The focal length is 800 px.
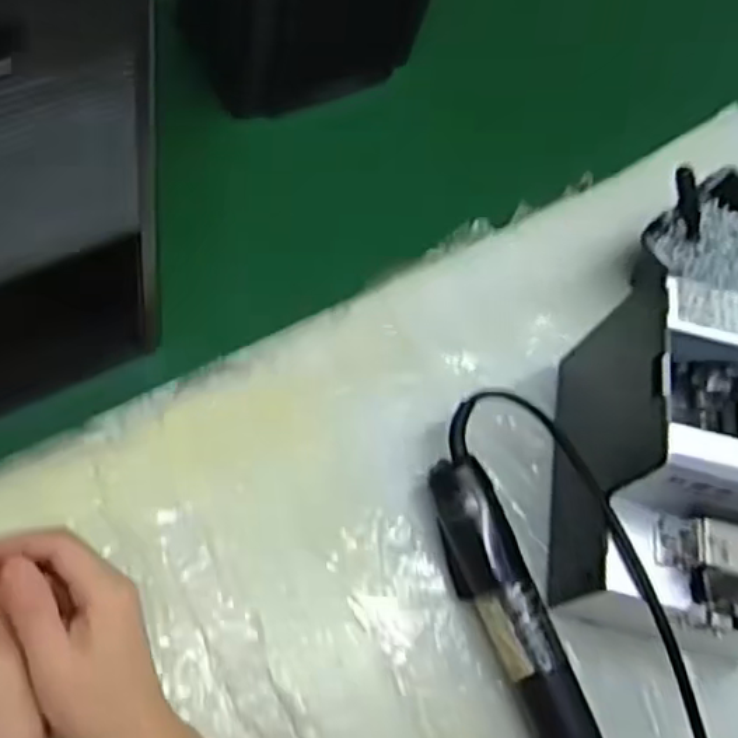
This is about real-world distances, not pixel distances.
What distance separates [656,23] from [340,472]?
5.510 feet

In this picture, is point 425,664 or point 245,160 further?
point 245,160

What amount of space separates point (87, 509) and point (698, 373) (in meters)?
0.402

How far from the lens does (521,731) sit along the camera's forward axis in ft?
1.713

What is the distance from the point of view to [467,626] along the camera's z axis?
21.26 inches

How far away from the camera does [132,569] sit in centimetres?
50.1

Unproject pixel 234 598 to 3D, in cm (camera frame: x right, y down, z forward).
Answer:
(-8.8, 14.3, 51.1)

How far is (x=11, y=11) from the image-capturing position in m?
0.275

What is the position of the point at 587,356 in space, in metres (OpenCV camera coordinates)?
(0.142, -0.011, 0.581)

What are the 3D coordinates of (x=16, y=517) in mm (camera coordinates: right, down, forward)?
(-229, 96, 499)

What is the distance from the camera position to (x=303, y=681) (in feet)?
1.650

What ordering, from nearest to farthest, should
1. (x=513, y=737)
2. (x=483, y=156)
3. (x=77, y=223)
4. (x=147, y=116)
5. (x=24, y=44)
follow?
1. (x=24, y=44)
2. (x=147, y=116)
3. (x=77, y=223)
4. (x=513, y=737)
5. (x=483, y=156)

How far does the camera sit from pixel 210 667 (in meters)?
0.492

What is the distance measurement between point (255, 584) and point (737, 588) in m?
0.279

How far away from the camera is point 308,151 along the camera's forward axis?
747 millimetres

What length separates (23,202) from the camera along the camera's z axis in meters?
0.379

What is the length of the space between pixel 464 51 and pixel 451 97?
3.8cm

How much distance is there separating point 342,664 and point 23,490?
0.230 meters

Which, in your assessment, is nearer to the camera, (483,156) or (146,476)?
(146,476)

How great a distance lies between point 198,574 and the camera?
20.19 inches

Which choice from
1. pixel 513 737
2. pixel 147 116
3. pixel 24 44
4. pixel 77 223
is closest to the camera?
pixel 24 44

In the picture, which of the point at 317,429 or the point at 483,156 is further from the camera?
the point at 483,156

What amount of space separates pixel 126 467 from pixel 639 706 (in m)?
0.354
